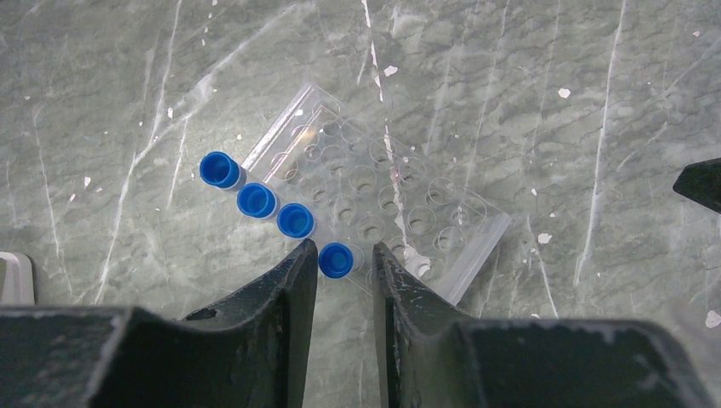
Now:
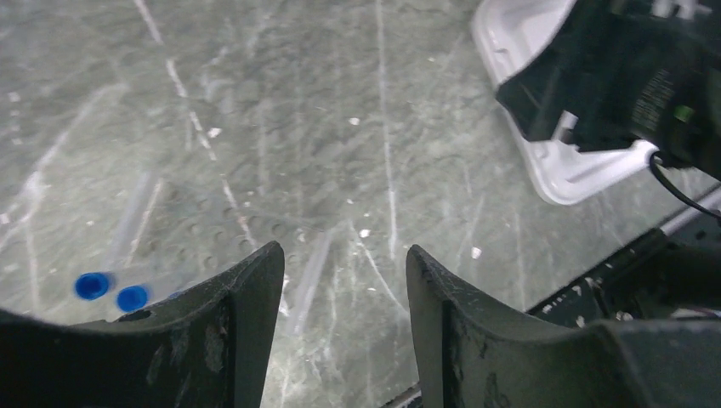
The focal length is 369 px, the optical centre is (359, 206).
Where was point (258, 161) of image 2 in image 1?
[432, 114]
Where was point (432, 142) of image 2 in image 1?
[672, 143]
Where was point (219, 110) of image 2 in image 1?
[403, 48]
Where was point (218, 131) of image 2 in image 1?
[395, 70]
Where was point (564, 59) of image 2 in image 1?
moved
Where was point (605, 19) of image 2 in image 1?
moved
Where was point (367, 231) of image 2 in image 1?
[548, 237]
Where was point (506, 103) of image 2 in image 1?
out of view
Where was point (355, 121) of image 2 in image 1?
[566, 93]
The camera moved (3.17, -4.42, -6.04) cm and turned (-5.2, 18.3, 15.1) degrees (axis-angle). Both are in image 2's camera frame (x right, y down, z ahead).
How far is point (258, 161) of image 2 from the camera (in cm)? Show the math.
Match in image 1: (432, 114)
Lens distortion: small
Without the rotation = (432, 114) rotated by (5.2, -18.3, -15.1) degrees = (283, 77)
Disparity in y = 77 - 161 = -84 px
Pixels from centre = 77 - 206 = -129 px
Depth = (focal length × move down - pixels from centre × move ahead) / disparity = (369 × (-4.42) - (-129) × (-6.04)) / (-84) = (-1630.98 - 779.16) / (-84) = -2410.14 / (-84) = 28.7 cm
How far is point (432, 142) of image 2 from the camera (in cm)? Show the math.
Match in image 1: (672, 143)
Lens distortion: small
Without the rotation = (672, 143) rotated by (5.2, -18.3, -15.1) degrees = (489, 68)
Disparity in y = 68 - 142 = -74 px
Pixels from centre = 68 - 206 = -138 px
Depth = (focal length × move down - pixels from centre × move ahead) / disparity = (369 × (-4.42) - (-138) × (-6.04)) / (-74) = (-1630.98 - 833.52) / (-74) = -2464.5 / (-74) = 33.3 cm
